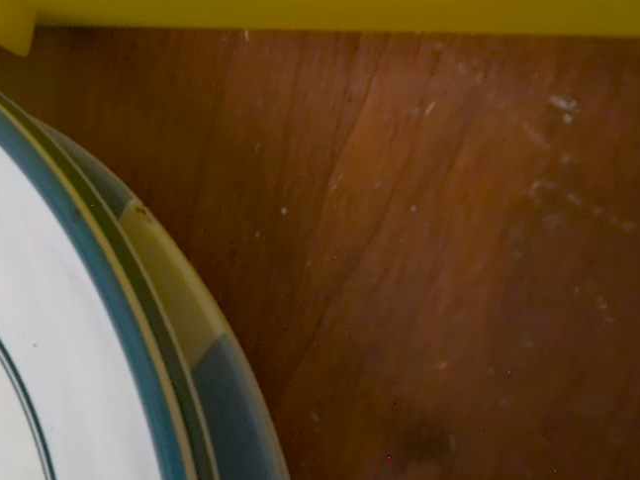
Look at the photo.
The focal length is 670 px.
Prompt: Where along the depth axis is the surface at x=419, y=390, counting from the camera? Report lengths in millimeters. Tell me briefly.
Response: The distance from the camera to the surface at x=419, y=390 is 122 millimeters.

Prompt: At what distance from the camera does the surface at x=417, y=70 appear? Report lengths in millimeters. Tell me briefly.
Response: The camera is separated from the surface at x=417, y=70 by 128 millimeters.

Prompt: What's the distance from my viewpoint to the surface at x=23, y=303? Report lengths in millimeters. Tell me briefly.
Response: The distance between the lens and the surface at x=23, y=303 is 103 millimeters.

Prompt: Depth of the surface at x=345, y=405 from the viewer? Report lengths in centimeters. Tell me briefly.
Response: The distance between the lens and the surface at x=345, y=405 is 12.4 centimeters.

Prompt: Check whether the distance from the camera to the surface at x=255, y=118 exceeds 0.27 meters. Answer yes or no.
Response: no

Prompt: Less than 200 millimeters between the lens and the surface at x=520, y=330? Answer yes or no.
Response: yes

